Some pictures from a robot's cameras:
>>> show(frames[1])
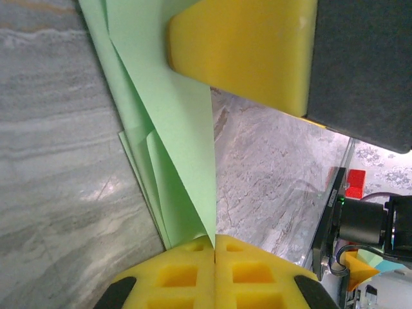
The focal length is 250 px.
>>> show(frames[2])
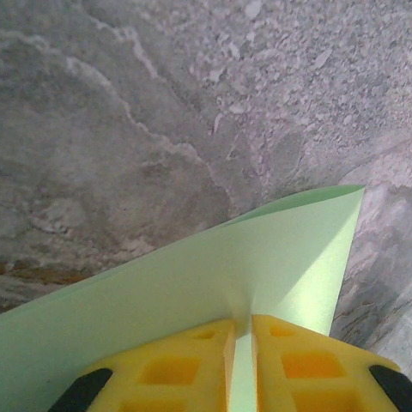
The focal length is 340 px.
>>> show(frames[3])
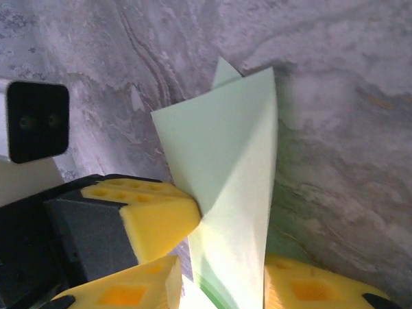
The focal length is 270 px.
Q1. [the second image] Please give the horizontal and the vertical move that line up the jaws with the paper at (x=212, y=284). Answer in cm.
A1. left by 0.6 centimetres / up by 2.1 centimetres

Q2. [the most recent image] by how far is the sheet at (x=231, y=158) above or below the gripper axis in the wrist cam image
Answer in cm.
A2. up by 2.8 centimetres

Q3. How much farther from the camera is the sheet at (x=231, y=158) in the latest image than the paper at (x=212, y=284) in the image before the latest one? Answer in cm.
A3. 2.8 centimetres

